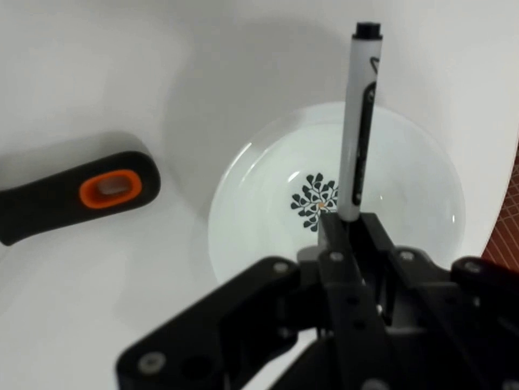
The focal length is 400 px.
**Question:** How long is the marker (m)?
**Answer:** 0.076

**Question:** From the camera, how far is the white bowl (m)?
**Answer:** 0.266

